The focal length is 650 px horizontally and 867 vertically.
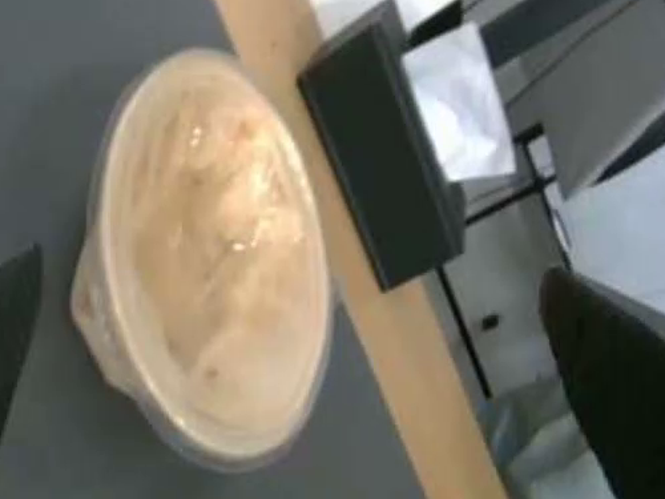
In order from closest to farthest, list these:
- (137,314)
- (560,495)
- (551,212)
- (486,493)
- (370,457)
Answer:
(137,314) < (370,457) < (486,493) < (560,495) < (551,212)

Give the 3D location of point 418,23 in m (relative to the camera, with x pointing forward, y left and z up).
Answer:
(0.775, -0.094, 0.193)

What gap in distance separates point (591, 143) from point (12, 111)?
1.666 metres

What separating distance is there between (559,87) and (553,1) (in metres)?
1.093

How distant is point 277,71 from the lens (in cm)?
64.1

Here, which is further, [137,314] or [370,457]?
[370,457]

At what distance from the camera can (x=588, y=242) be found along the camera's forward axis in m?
2.791

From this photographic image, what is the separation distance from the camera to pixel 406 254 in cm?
69.7

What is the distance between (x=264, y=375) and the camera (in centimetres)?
35.1

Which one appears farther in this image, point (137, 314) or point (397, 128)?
point (397, 128)

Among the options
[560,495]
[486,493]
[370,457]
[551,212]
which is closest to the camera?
[370,457]

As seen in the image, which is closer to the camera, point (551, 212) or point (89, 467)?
point (89, 467)

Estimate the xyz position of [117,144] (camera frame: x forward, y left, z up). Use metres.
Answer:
(0.279, 0.095, 0.035)

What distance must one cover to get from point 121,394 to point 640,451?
27.0 centimetres

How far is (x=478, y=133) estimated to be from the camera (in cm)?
70.1

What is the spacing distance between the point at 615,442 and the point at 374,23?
1.827 ft

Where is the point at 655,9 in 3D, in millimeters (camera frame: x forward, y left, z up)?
(1705, -762, 428)

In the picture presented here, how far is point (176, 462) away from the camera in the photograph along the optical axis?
1.135ft

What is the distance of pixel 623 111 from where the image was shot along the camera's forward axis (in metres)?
1.710

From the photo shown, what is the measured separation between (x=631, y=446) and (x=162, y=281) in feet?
0.900

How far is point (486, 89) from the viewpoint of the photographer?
686 mm

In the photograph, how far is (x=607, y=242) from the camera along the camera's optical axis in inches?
109.29

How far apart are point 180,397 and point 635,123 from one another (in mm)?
1628
